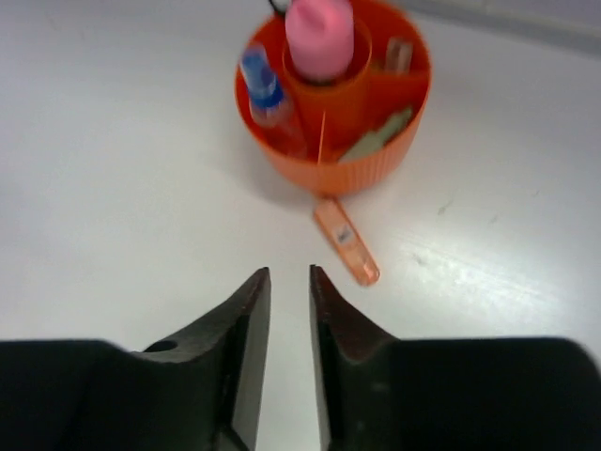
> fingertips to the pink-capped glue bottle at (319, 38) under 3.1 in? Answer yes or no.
no
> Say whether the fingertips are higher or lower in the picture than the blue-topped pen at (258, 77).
The fingertips are lower in the picture.
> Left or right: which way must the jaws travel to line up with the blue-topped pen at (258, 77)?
I'd say left.
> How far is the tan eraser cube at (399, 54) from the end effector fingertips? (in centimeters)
The tan eraser cube at (399, 54) is 21.8 cm away.
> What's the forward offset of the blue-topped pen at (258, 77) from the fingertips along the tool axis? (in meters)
About 0.137 m.
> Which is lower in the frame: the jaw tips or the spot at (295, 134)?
The jaw tips are lower in the frame.
